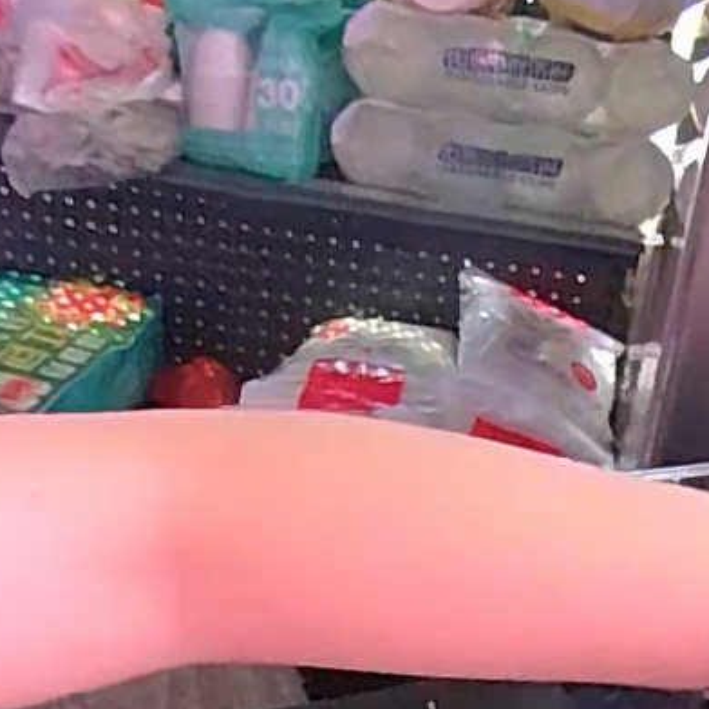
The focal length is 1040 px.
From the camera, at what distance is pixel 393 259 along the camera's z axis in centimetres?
116.5

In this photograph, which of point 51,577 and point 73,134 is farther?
point 73,134

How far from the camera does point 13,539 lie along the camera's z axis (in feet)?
0.788

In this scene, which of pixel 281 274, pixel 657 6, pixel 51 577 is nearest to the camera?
pixel 51 577

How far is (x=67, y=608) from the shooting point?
0.248 m

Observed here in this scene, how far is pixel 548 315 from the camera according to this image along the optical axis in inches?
42.88

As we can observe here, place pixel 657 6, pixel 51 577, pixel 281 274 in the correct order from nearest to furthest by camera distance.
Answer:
pixel 51 577 → pixel 657 6 → pixel 281 274

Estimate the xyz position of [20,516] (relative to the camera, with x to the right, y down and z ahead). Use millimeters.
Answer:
(-75, 37, 241)

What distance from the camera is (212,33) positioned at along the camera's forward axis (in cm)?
89.4

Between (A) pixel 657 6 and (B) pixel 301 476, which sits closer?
(B) pixel 301 476

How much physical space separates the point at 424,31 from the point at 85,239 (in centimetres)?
57.6

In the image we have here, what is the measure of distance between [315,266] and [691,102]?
0.497 meters

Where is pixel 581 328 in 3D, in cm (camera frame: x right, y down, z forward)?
(24.1, -2.8, 108.7)

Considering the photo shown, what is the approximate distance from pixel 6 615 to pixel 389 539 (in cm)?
9.2

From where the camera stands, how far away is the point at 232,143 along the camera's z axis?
886 mm

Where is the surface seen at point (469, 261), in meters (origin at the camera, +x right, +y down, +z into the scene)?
(0.127, -0.102, 1.138)

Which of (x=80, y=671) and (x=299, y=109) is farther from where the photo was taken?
(x=299, y=109)

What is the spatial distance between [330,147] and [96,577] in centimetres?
72.3

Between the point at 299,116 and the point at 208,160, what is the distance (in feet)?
0.277

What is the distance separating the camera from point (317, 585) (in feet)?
0.863

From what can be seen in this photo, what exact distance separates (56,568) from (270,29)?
28.68 inches

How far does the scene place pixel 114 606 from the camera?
252 millimetres

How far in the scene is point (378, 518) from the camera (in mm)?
263
